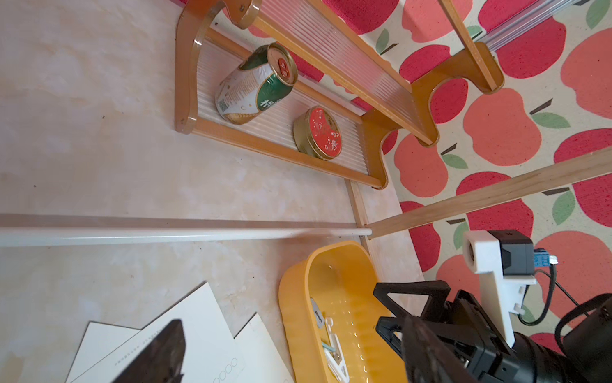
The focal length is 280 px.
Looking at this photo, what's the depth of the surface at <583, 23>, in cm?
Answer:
61.2cm, roughly.
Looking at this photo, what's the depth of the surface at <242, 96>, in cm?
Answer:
34.2cm, roughly.
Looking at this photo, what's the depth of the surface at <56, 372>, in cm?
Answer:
19.5cm, roughly.
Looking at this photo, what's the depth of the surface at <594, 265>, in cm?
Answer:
57.9cm, roughly.
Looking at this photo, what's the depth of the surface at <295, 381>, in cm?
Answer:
34.0cm, roughly.
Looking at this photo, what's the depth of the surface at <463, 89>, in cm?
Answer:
75.5cm, roughly.
